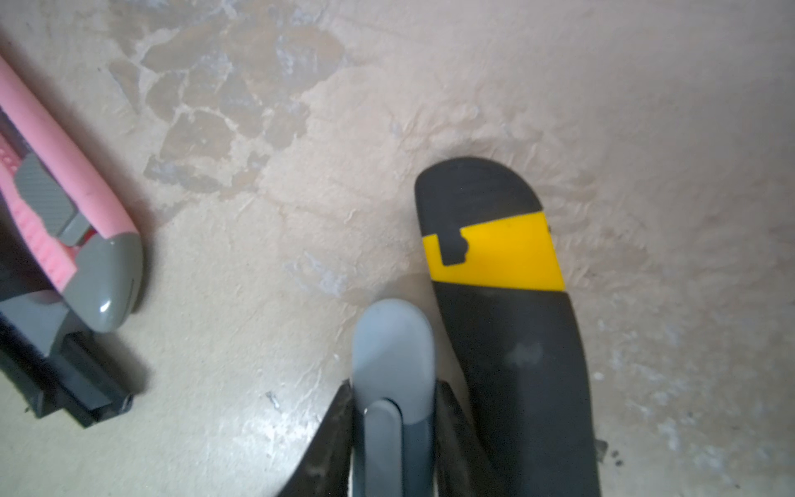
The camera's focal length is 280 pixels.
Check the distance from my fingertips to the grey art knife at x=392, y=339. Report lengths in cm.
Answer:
Around 2.4 cm
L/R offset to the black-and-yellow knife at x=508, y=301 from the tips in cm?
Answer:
3.3 cm to the right
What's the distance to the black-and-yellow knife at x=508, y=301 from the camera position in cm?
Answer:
Around 8.2 cm
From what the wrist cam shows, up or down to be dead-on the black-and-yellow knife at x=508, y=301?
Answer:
Up
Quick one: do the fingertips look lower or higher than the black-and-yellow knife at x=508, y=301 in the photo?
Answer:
Lower
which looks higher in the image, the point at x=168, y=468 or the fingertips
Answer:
The fingertips
